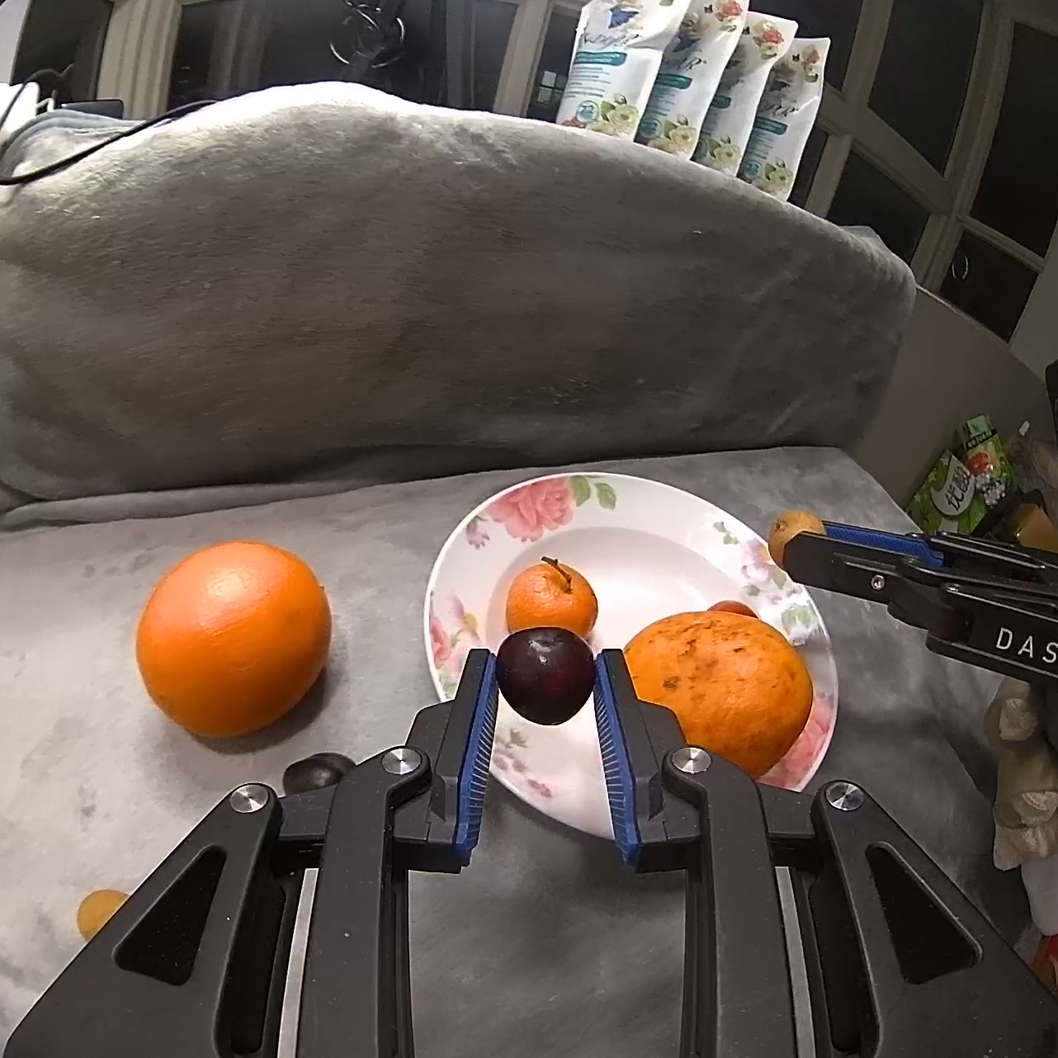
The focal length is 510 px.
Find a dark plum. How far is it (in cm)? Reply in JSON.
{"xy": [544, 664], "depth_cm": 11.1}
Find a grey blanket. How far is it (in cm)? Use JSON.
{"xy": [351, 285], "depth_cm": 18.7}
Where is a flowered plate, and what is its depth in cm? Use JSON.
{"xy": [654, 549], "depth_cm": 25.4}
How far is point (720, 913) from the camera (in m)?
0.048
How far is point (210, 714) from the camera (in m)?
0.129
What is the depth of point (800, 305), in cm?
30.2
